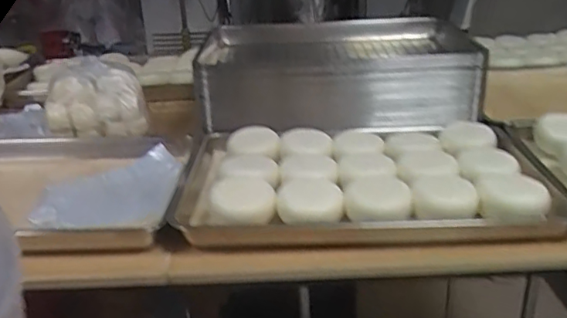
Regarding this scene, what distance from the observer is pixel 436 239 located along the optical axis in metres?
0.77

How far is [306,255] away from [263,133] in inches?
13.26

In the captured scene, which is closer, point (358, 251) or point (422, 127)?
point (358, 251)

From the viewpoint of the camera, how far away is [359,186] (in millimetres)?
930

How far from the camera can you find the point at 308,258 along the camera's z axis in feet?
2.61

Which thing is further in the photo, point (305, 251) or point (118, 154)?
point (118, 154)

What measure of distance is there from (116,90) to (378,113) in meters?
0.57

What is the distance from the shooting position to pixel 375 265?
76.2 cm

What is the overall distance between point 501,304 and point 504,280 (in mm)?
109

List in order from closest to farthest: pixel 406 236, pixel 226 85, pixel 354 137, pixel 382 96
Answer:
pixel 406 236 → pixel 354 137 → pixel 382 96 → pixel 226 85

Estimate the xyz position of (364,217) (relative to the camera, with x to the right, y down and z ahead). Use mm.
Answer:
(116, 83, 780)

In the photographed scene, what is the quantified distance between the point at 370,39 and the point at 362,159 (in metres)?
0.59

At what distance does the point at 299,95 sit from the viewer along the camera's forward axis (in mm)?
1212

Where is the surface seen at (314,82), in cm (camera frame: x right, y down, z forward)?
(6.9, -16.7, 120.5)

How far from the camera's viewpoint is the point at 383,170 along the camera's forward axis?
2.981ft

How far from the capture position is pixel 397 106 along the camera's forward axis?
1111 millimetres

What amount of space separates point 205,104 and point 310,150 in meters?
0.26

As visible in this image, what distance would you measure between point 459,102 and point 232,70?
2.240ft

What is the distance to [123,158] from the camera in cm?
113.6

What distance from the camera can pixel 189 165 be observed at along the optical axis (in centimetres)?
110.1

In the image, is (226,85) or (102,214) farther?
(226,85)

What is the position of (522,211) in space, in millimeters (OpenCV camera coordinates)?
(332, 72, 763)

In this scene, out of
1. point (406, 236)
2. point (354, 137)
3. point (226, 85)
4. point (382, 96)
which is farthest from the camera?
point (226, 85)
